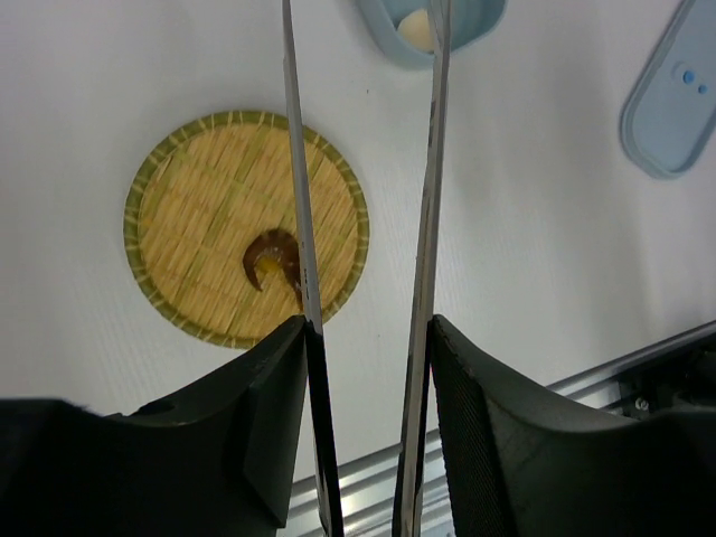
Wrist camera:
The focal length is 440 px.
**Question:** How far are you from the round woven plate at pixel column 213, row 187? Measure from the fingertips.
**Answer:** 22 centimetres

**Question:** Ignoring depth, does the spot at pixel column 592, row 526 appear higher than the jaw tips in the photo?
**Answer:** no

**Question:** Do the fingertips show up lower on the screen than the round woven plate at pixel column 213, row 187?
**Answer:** yes

